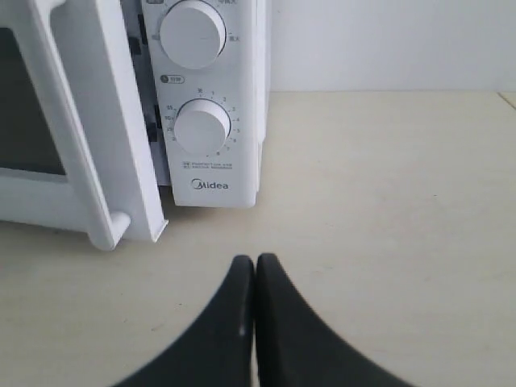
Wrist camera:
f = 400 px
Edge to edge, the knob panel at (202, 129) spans 44 mm.
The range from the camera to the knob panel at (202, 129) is 323 mm.
